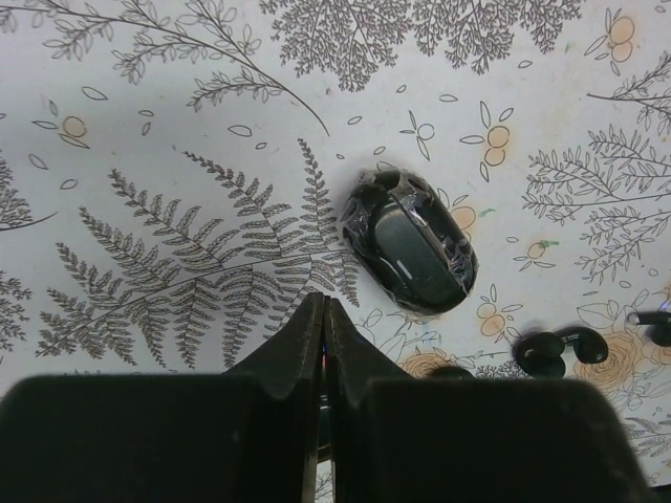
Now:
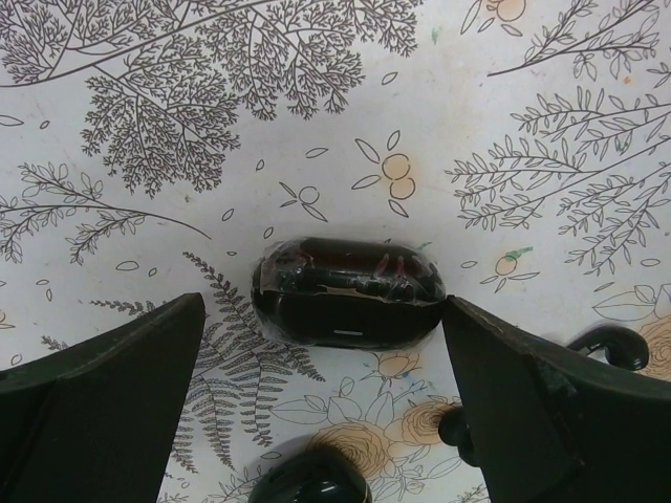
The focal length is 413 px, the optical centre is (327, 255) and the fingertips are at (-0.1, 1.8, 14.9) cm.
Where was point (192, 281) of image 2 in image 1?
[292, 168]
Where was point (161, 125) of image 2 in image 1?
[340, 16]
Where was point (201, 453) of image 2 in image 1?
[209, 348]
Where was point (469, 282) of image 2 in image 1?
[506, 255]
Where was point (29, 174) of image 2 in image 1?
[196, 2]
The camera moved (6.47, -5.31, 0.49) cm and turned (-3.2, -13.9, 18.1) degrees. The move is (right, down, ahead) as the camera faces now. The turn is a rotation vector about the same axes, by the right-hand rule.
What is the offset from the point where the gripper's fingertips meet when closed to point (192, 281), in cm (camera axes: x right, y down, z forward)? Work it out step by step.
Same point in image 1: (292, 168)
Lens distortion: small
Without the rotation = (292, 168) rotated by (3.2, 13.9, -18.1) degrees = (362, 143)
Disparity in x = 362 − 192 = 170 px
Pixels from centre = 362 − 327 = 35 px
Depth = (focal length × move right − pixels from centre × move ahead) ÷ disparity = (413 × 6.47 − 35 × 0.49) ÷ 170 = (2672.11 − 17.15) ÷ 170 = 2654.96 ÷ 170 = 15.6 cm
Right of the camera = (x − centre x) × depth ÷ focal length = (192 − 327) × 15.6 ÷ 413 = -5.1 cm
Down from the camera = (y − centre y) × depth ÷ focal length = (281 − 255) × 15.6 ÷ 413 = 1.0 cm
Offset = (right, down, depth) − fingertips = (-5.1, 1.0, 15.6) − (-0.1, 1.8, 14.9) = (-5.0, -0.8, 0.7) cm
Between the fingers? maybe
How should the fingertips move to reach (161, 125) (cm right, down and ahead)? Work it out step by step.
Same point in image 1: (340, 16)
Lens distortion: small
Without the rotation = (340, 16) rotated by (3.2, 13.9, -18.1) degrees = (359, -27)
Disparity in x = 359 − 161 = 198 px
Pixels from centre = 359 − 327 = 32 px
Depth = (focal length × move right − pixels from centre × move ahead) ÷ disparity = (413 × 6.47 − 32 × 0.49) ÷ 198 = (2672.11 − 15.68) ÷ 198 = 2656.43 ÷ 198 = 13.4 cm
Right of the camera = (x − centre x) × depth ÷ focal length = (161 − 327) × 13.4 ÷ 413 = -5.4 cm
Down from the camera = (y − centre y) × depth ÷ focal length = (125 − 255) × 13.4 ÷ 413 = -4.2 cm
Offset = (right, down, depth) − fingertips = (-5.4, -4.2, 13.4) − (-0.1, 1.8, 14.9) = (-5.3, -6.0, -1.5) cm
Between the fingers? no
